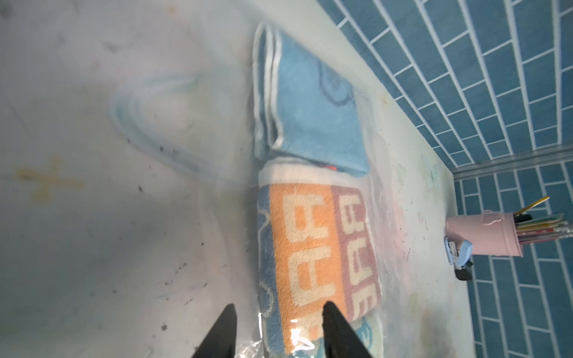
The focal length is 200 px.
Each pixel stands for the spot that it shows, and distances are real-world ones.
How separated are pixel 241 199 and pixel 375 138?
10.88 inches

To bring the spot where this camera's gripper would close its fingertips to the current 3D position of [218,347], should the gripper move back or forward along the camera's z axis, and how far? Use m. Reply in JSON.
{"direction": "back", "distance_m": 0.027}

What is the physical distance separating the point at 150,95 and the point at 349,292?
0.204m

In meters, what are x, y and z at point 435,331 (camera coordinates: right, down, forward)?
(0.294, 0.247, 0.378)

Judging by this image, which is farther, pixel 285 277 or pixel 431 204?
pixel 431 204

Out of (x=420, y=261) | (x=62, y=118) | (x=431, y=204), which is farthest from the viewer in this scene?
(x=431, y=204)

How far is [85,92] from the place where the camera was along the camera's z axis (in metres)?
0.112

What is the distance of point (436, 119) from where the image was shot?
50.2 centimetres

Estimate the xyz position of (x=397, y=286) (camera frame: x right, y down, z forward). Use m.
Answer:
(0.182, 0.137, 0.309)

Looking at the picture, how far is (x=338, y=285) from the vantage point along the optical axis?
16.3cm

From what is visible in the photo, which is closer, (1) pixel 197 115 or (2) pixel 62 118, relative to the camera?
(2) pixel 62 118

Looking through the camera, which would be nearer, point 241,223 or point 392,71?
point 241,223

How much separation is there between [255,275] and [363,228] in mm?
115

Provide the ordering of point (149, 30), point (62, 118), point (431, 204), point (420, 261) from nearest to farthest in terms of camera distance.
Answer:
point (62, 118)
point (149, 30)
point (420, 261)
point (431, 204)

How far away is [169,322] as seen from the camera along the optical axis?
120 mm

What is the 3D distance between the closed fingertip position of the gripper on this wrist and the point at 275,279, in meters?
0.038

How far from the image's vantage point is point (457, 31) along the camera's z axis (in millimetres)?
329

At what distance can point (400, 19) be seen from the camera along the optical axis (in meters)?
0.328

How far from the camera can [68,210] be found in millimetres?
101

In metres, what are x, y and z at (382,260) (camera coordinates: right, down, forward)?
(0.148, 0.094, 0.290)

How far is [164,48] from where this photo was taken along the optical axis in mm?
141

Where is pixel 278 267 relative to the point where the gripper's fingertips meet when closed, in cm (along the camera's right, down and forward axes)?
(-0.1, -0.3, 3.8)

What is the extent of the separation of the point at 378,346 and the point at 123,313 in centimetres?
22.2

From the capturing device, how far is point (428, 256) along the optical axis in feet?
1.345

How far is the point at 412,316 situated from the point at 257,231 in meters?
0.326

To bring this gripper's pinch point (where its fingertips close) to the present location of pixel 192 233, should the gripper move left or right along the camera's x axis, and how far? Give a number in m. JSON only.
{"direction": "left", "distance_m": 0.059}

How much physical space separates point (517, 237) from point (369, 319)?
46.8cm
